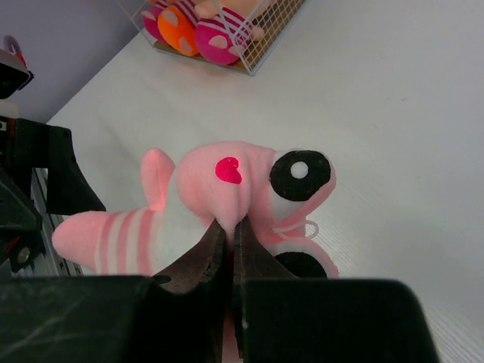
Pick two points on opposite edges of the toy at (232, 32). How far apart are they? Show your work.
Real size ≈ 11.4 cm
Edge pixels: (195, 32), (264, 32)
Apparent size = 264 - 195 = 69 px
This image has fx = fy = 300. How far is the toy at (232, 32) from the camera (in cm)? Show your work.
Depth = focal length * real size / apparent size = 300 * 11.4 / 69 = 49.6 cm
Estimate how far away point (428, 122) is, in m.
0.35
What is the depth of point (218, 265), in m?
0.09
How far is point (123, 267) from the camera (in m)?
0.17
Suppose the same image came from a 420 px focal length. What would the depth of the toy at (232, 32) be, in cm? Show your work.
Depth = focal length * real size / apparent size = 420 * 11.4 / 69 = 69.4 cm
